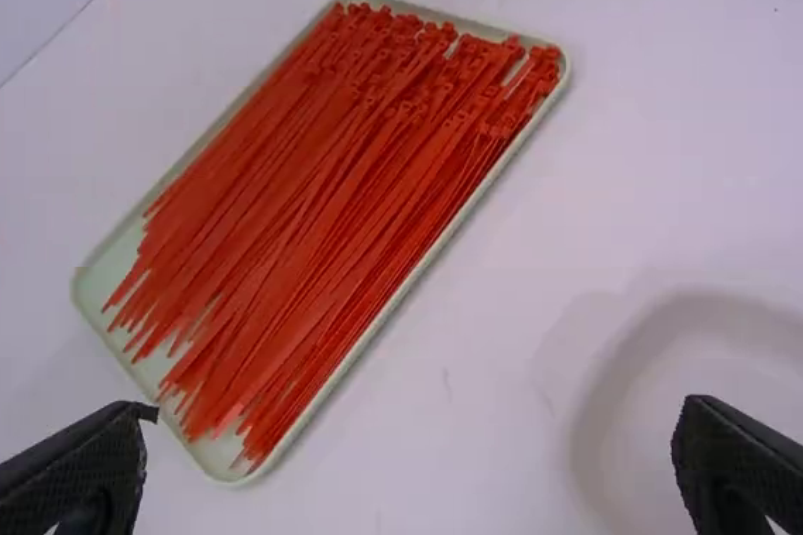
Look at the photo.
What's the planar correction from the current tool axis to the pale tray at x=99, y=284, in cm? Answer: 25.8 to the left / 16.7 down
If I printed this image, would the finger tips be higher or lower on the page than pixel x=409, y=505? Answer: higher
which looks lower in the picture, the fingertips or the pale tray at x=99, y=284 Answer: the fingertips
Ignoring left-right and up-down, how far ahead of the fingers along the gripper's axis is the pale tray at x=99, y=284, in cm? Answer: 31.6
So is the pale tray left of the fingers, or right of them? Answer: left
